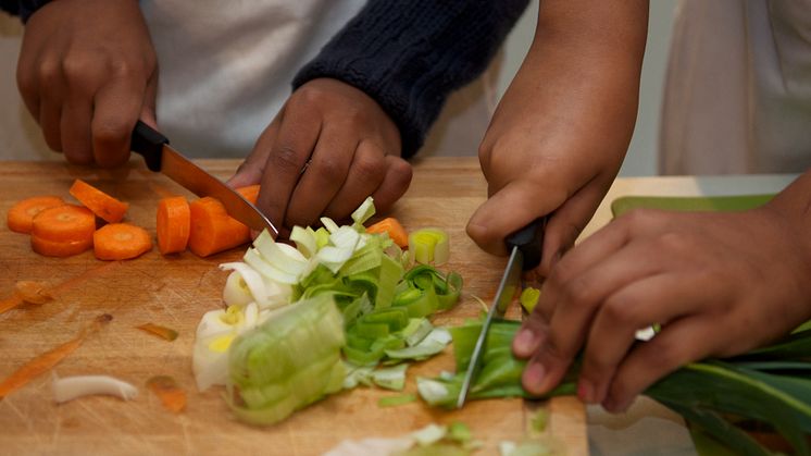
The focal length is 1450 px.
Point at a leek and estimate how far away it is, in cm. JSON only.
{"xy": [287, 361], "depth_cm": 84.1}
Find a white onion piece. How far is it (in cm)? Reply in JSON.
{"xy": [91, 387], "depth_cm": 85.7}
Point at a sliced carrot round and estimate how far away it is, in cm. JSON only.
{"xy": [64, 223], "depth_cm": 99.9}
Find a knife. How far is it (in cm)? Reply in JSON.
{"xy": [507, 288], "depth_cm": 89.5}
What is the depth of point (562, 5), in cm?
98.6
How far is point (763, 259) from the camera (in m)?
0.839
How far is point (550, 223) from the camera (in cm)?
93.9
